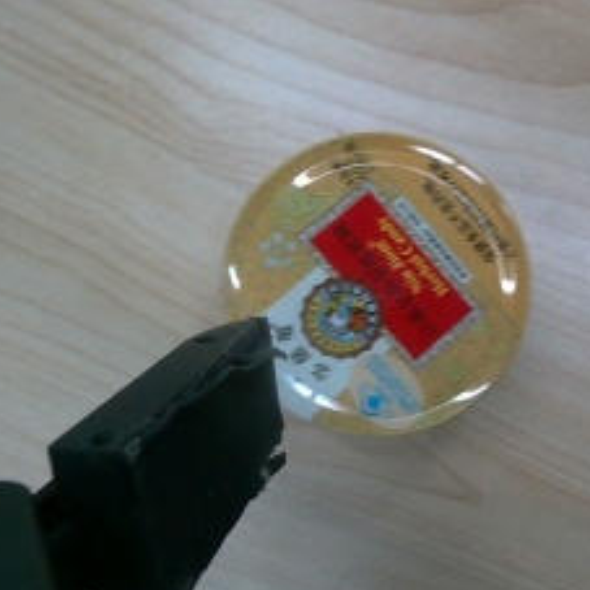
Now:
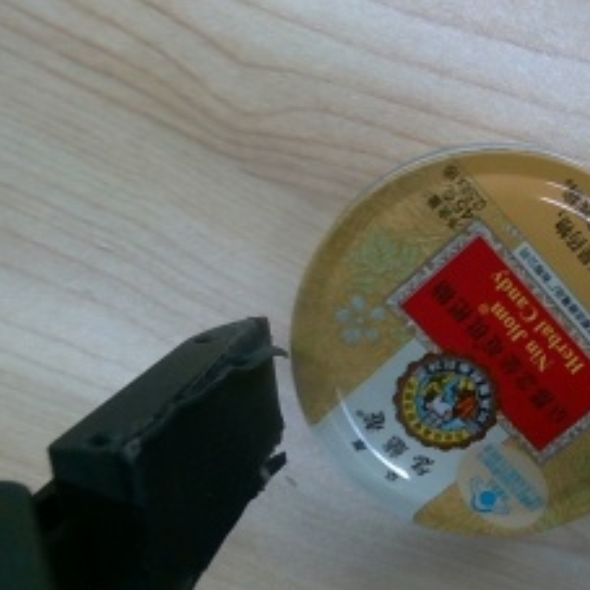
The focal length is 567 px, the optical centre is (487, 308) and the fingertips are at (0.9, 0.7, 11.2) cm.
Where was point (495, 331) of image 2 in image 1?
[380, 262]
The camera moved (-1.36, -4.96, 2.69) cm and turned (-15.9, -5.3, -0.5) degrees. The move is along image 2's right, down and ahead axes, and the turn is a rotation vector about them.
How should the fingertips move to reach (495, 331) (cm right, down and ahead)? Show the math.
In image 1: (380, 262)
Lens distortion: small
Corrected for the turn = (380, 262) rotated by (15.9, 5.3, 0.5) degrees = (430, 96)
Disparity in y = 96 - 331 = -235 px
Pixels from centre = 96 - 308 = -212 px
Depth = (focal length * move down - pixels from centre * move ahead) / disparity = (567 * (-4.96) - (-212) * 2.69) / (-235) = (-2812.32 - (-570.28)) / (-235) = -2242.04 / (-235) = 9.5 cm
Right of the camera = (x - centre x) * depth / focal length = (495 - 487) * 9.5 / 567 = 0.1 cm
Down from the camera = (y - centre y) * depth / focal length = (331 - 308) * 9.5 / 567 = 0.4 cm
From the fingertips = (right, down, depth) - fingertips = (0.1, 0.4, 9.5) - (0.9, 0.7, 11.2) = (-0.8, -0.3, -1.7) cm
Would the fingertips close on that exact spot? yes
